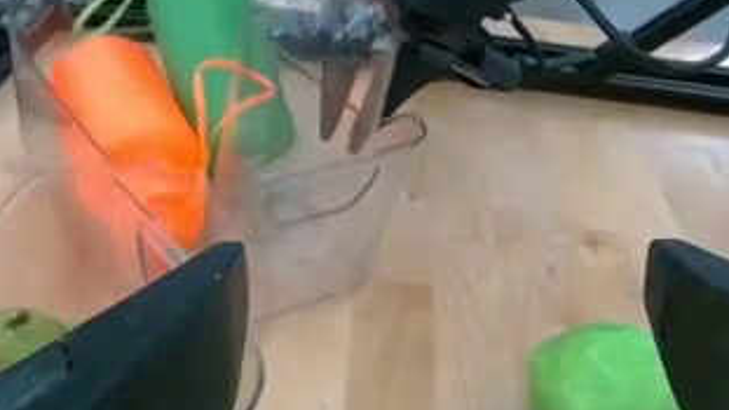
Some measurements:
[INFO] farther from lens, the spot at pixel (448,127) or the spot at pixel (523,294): the spot at pixel (448,127)
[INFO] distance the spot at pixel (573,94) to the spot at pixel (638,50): 7.1 centimeters
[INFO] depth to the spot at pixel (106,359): 7.3 centimeters
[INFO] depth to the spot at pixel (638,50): 67.8 centimeters
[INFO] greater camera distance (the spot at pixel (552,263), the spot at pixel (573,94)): the spot at pixel (573,94)
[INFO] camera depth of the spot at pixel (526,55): 71.7 centimeters
